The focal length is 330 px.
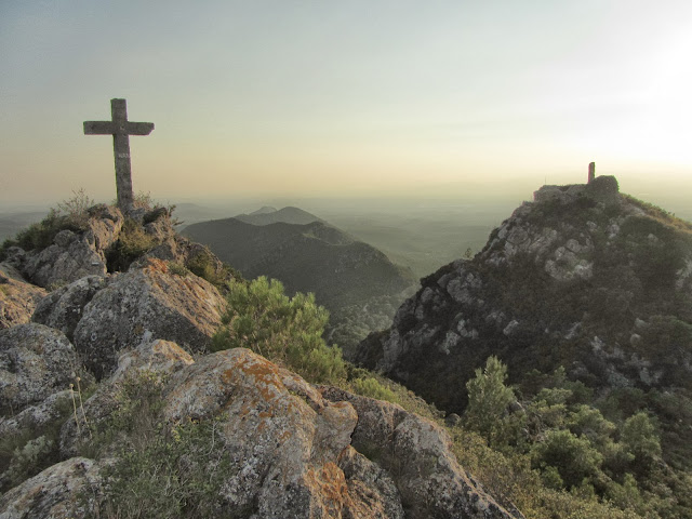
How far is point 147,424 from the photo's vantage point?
4.29 metres

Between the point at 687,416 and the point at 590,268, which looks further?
the point at 590,268

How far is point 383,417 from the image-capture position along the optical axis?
226 inches

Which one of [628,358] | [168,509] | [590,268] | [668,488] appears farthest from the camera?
[590,268]

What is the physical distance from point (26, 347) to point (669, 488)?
2891cm

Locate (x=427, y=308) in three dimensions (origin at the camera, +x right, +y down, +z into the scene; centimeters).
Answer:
(1440, 868, 5775)

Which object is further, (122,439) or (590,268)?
(590,268)

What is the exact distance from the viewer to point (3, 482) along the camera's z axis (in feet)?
13.0

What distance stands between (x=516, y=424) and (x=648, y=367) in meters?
26.1

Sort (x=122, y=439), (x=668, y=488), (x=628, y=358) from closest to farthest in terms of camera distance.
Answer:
(x=122, y=439) < (x=668, y=488) < (x=628, y=358)

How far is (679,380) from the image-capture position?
101 feet

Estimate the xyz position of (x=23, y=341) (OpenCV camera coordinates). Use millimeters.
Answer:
(-6338, 1603, 6430)

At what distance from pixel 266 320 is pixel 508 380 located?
140 ft

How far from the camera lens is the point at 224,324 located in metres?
8.03

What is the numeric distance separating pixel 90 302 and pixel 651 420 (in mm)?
37735

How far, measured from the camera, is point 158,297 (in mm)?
8117

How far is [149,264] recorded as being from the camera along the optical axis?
9500 mm

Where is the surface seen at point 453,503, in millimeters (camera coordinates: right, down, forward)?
(1526, 3458, 4645)

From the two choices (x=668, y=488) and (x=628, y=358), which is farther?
(x=628, y=358)

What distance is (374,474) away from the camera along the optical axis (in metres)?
4.84

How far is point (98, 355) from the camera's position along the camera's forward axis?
7.24m

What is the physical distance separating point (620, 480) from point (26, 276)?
30972mm

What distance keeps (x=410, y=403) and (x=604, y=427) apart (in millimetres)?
20283
